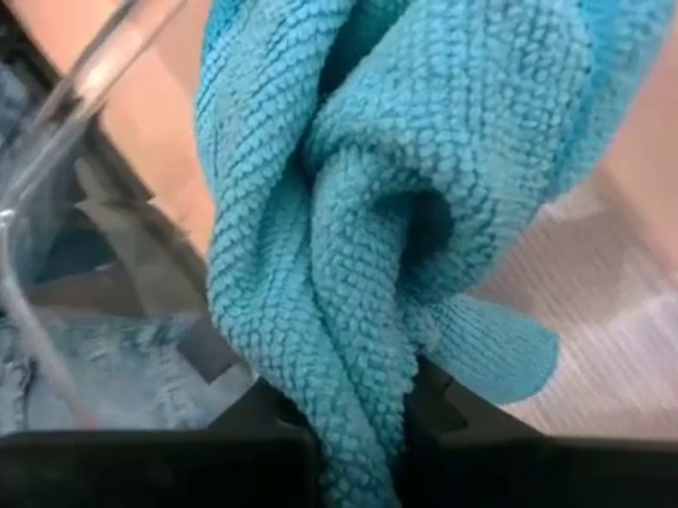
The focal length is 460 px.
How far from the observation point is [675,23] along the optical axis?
14.8 cm

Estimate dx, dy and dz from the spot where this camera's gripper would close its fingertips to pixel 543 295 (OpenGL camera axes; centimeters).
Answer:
(7.1, 0.4, -6.2)

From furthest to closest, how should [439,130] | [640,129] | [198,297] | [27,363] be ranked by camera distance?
[27,363] → [198,297] → [640,129] → [439,130]

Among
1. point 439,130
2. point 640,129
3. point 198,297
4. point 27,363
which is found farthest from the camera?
point 27,363

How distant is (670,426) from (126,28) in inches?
10.55

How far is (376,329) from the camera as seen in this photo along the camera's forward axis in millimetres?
75

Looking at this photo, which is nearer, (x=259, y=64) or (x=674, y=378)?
(x=259, y=64)

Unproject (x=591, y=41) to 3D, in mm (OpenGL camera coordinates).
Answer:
(42, 35, -79)

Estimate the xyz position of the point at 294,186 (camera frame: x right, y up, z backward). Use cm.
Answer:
(-0.8, 1.2, -8.0)

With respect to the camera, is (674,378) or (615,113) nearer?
(615,113)

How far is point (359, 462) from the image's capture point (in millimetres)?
64

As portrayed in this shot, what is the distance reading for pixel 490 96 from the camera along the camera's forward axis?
0.247 ft

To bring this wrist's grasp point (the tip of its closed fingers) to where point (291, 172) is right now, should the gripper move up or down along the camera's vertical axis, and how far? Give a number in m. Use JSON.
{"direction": "up", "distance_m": 0.033}

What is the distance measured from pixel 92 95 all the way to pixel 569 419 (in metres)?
0.25

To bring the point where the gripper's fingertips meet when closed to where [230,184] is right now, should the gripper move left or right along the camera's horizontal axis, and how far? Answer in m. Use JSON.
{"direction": "left", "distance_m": 0.020}

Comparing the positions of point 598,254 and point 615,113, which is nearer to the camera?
point 615,113

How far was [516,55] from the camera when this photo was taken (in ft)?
0.25

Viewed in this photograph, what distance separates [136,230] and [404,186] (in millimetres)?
177

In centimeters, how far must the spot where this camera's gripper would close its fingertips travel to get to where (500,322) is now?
4.4

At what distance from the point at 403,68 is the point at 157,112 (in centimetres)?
16.0

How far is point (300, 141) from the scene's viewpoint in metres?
0.08

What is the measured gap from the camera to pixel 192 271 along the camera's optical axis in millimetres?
210

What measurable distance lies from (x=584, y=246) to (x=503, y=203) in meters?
0.11

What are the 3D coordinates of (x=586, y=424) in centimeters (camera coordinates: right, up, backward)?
(9.1, -6.3, -17.5)

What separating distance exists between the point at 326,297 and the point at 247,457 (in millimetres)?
41

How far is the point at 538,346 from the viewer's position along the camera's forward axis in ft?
0.45

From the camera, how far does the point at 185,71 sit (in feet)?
0.64
